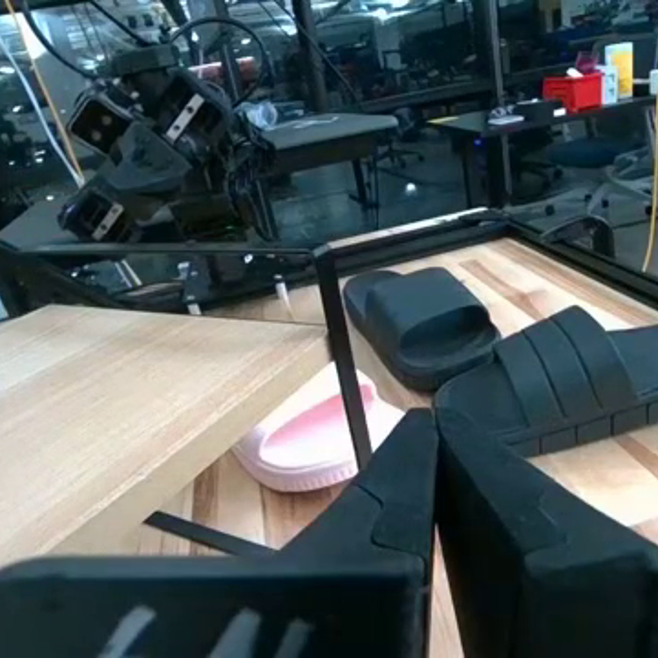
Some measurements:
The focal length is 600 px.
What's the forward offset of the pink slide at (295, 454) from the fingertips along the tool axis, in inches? Estimated 9.0 inches.
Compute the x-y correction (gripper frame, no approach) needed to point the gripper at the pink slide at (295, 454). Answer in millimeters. Move the gripper 66 millimeters left and 148 millimeters down.
